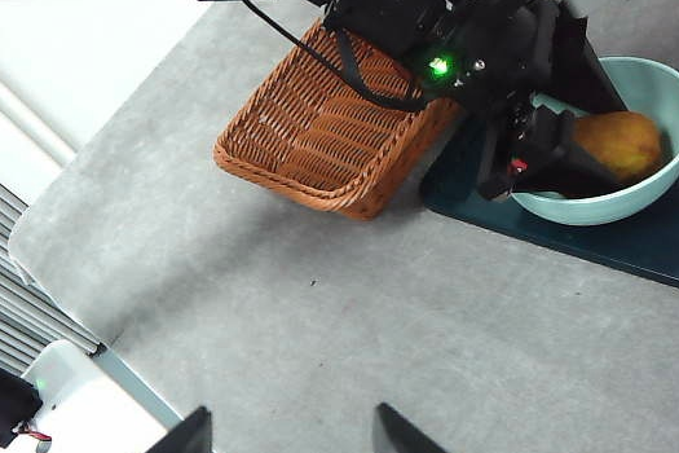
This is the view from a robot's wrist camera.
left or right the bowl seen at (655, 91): Right
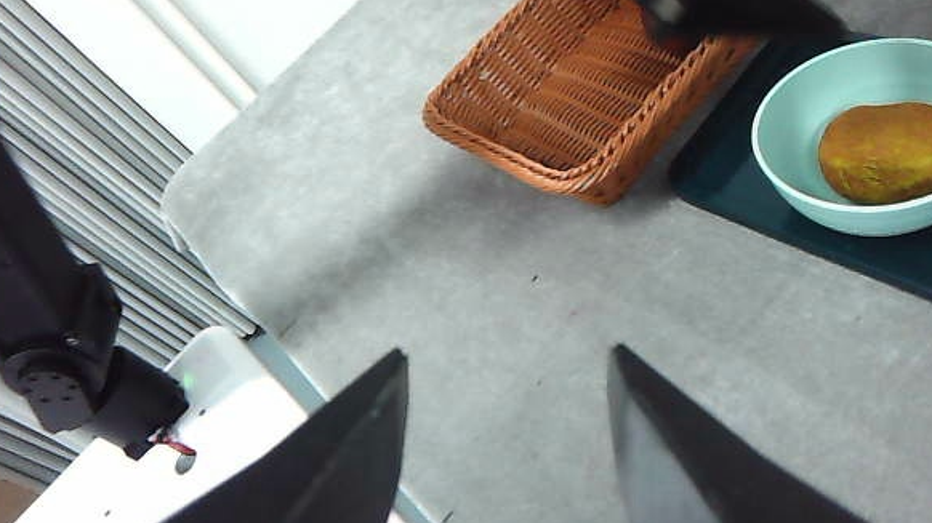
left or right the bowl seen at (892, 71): Right
